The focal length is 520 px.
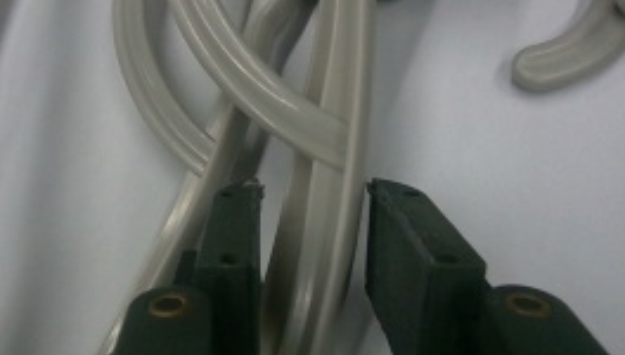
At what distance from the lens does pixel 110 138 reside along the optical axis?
0.141m

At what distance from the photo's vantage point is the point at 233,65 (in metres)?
0.117

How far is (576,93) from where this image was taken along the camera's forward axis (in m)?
0.129

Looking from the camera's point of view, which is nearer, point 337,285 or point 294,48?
point 337,285

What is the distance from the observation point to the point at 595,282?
4.52 inches

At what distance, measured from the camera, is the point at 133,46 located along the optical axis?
143 millimetres

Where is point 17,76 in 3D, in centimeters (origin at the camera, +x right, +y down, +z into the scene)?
(-9.1, -3.1, 15.1)

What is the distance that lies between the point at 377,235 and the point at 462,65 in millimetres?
64

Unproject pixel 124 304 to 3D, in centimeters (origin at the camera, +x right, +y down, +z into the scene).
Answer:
(-4.6, 3.1, 12.3)

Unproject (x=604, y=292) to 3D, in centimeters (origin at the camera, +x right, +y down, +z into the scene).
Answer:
(6.2, 2.5, 11.4)

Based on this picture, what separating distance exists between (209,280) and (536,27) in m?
0.110

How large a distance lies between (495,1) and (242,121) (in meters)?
0.075

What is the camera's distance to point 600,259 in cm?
11.6

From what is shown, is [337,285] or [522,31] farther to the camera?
[522,31]

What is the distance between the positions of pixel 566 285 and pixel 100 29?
144 mm

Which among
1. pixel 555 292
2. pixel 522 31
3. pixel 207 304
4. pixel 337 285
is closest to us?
pixel 207 304

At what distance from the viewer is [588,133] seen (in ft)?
0.413

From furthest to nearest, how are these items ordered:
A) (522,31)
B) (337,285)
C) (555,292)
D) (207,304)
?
(522,31) → (555,292) → (337,285) → (207,304)

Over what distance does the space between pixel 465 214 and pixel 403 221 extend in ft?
0.146

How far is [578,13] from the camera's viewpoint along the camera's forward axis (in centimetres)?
13.6

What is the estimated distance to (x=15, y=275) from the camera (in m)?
0.130

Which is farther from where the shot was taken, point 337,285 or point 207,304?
point 337,285

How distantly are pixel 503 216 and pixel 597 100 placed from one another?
0.037 m
